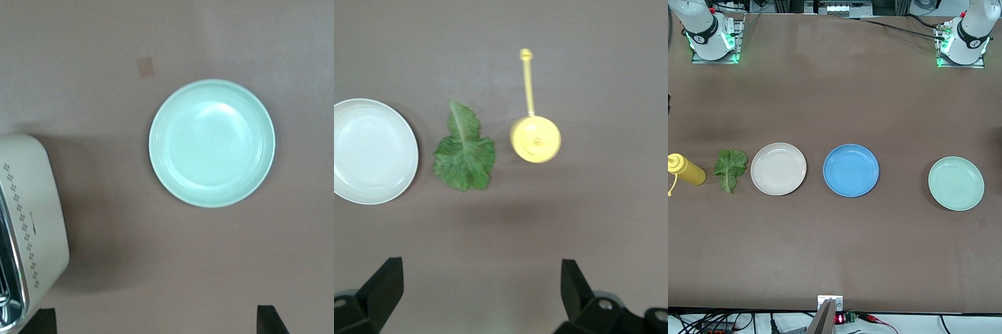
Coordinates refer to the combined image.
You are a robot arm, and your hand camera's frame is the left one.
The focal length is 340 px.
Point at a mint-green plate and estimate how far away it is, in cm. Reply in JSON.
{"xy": [212, 143], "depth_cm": 55.0}
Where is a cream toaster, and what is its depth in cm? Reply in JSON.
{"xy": [29, 210], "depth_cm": 45.2}
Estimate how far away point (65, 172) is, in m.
0.569
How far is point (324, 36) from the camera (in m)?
0.525
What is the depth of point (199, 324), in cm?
61.9
